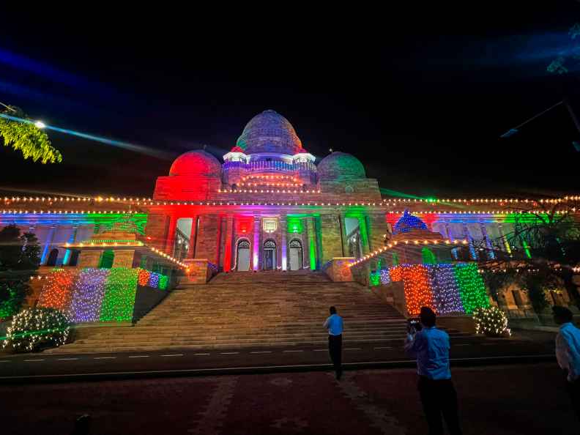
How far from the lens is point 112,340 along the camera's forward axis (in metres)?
9.98

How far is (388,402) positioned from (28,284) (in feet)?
63.2

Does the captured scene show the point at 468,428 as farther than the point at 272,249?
No

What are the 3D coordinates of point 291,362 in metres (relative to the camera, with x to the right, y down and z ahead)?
(0.03, 3.84, 7.28)

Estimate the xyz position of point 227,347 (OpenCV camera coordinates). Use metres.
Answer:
(-2.20, 4.55, 9.56)

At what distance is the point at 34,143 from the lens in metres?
6.13

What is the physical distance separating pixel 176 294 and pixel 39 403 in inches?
412

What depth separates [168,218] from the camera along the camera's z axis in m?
24.9

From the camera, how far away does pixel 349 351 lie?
8.46 meters

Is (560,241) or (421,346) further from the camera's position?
(560,241)

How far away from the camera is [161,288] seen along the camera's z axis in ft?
47.7

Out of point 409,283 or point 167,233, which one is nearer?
point 409,283

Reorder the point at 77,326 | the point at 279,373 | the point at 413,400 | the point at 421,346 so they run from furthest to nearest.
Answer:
the point at 77,326 → the point at 279,373 → the point at 413,400 → the point at 421,346

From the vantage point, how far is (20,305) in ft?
46.5

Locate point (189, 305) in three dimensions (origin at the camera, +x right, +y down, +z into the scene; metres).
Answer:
(-5.03, 4.35, 13.55)

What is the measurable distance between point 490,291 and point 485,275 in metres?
1.38

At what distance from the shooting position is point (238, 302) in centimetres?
1395

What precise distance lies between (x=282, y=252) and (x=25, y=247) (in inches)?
688

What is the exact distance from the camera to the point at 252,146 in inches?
1389

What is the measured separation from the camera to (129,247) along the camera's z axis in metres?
13.1

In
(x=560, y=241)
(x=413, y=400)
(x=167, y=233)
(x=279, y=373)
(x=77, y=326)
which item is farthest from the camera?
(x=167, y=233)

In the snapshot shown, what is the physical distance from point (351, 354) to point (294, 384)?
2.88m

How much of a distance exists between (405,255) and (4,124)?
1509 centimetres
